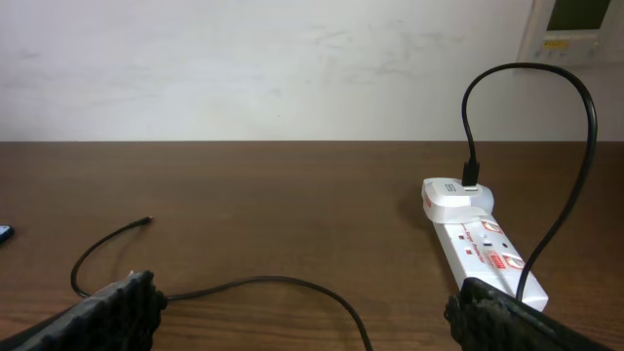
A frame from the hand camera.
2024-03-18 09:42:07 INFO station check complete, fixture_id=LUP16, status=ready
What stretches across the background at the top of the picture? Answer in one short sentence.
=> It is a pale wall.
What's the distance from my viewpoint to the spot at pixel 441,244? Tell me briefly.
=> Around 35.2 cm.
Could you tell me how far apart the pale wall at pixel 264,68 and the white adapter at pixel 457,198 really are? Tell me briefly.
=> It's about 39.8 cm.
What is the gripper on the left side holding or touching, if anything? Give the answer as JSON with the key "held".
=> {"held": "black cable"}
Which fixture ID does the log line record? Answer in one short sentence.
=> The fixture ID is LUP16.
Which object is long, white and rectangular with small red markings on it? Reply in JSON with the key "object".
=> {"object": "power strip"}
